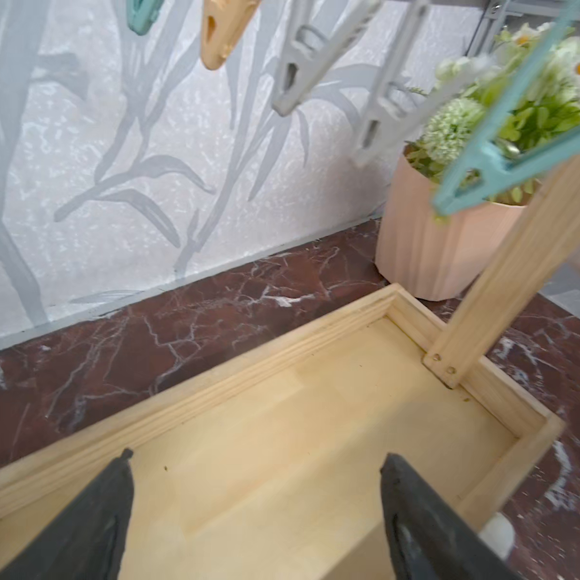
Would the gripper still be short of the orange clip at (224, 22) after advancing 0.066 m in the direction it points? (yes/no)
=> Yes
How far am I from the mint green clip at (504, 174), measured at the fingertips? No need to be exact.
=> Approx. 0.13 m
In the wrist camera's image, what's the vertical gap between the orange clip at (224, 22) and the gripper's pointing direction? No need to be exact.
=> Up 0.13 m
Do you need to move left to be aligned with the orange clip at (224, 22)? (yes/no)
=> Yes
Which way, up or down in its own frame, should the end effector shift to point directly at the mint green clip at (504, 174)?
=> Up
